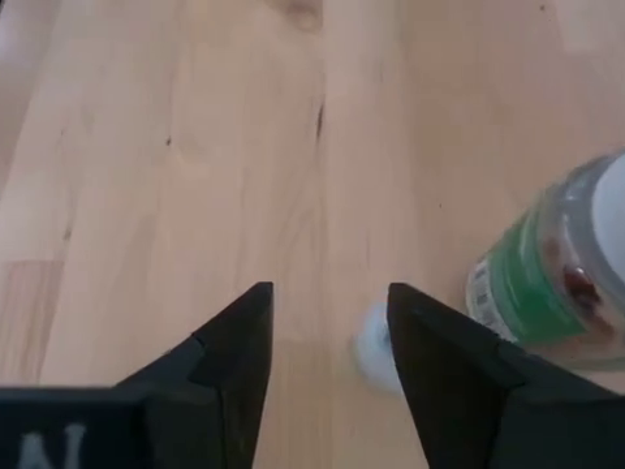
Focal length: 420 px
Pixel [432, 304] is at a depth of 4 inches.
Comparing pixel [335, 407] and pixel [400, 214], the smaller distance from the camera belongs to pixel [335, 407].
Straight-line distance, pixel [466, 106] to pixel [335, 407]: 7 inches.
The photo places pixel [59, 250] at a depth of 8 inches.
